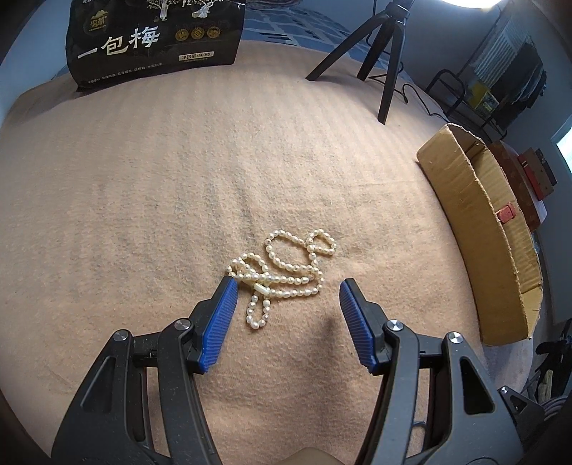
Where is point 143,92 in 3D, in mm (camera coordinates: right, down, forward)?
(-162, -150, 175)

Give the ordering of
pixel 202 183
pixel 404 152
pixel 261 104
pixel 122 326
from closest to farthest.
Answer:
pixel 122 326
pixel 202 183
pixel 261 104
pixel 404 152

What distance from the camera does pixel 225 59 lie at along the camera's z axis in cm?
22.7

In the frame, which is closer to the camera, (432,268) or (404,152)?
(432,268)

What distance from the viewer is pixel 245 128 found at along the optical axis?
0.18 meters

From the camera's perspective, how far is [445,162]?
185 mm

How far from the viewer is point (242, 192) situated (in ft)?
0.49

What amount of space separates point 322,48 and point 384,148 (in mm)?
378

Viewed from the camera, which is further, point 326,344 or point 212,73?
point 212,73

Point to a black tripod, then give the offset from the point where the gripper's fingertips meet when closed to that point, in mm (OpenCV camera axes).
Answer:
(378, 53), offset (148, -311, 119)

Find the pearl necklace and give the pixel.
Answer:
(283,279)

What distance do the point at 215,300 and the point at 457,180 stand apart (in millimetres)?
238

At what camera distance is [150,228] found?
4.80 inches

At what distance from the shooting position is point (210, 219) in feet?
0.45

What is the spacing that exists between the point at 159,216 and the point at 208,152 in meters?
0.06

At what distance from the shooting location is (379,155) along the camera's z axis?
8.43 inches

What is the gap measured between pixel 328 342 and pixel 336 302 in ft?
0.09

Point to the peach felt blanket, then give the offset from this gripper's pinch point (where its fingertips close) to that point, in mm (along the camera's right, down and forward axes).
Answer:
(143, 214), offset (-96, -42, -6)

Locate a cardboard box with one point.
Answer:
[478, 229]

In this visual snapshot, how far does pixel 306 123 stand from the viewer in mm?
206

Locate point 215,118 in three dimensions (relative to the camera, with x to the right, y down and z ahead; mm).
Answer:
(-66, -98, 178)

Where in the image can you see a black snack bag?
(154,39)
